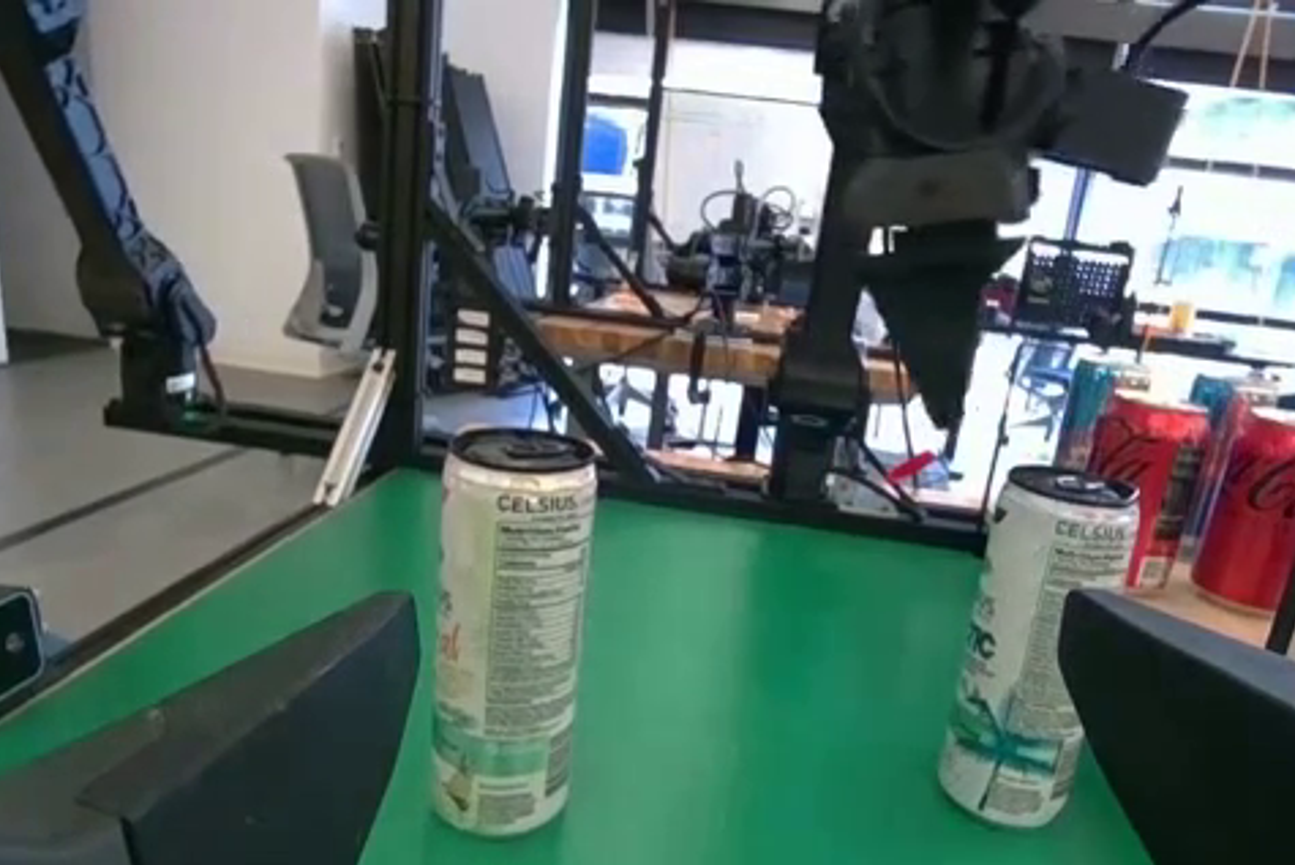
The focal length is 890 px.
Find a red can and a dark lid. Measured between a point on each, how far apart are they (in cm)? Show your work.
Red can: at (1277, 459), depth ≈ 53.6 cm
Dark lid: at (527, 451), depth ≈ 33.4 cm
Offset across the image ≈ 42.2 cm
Depth offset = 53.6 − 33.4 = 20.2 cm
Total distance = √(offset across the image² + depth offset²) = √(42.2² + 20.2²) = 46.8 cm
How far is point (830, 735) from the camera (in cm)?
47.9
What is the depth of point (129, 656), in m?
0.483
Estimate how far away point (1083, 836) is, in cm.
41.6
